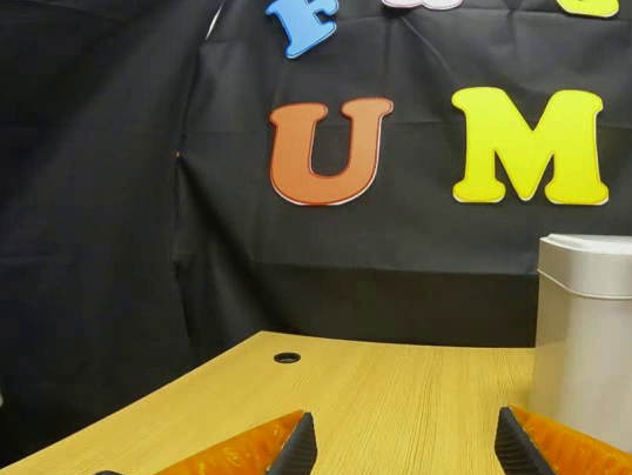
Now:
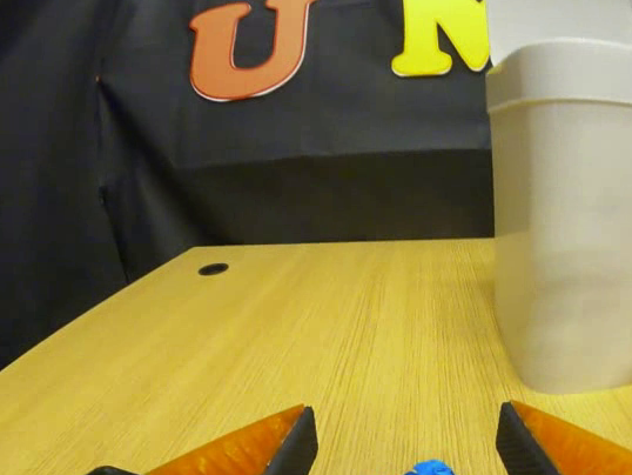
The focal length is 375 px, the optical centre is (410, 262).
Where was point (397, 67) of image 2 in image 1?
[458, 193]
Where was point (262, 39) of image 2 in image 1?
[338, 147]
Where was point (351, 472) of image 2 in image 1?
out of view
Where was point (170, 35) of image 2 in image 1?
[250, 123]
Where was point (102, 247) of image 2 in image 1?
[172, 317]
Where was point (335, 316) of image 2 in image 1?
[403, 413]
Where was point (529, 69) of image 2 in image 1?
[574, 269]
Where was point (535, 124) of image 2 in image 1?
[574, 306]
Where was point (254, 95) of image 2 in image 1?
[330, 204]
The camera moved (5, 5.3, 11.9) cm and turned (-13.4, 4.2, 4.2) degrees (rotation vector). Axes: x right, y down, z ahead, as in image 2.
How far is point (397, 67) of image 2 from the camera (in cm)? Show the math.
Match in image 1: (458, 193)
Lens distortion: too large to triangulate
Depth ≈ 59.0 cm
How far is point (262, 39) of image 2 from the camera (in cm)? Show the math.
Match in image 1: (338, 147)
Lens distortion: too large to triangulate
Depth ≈ 57.3 cm
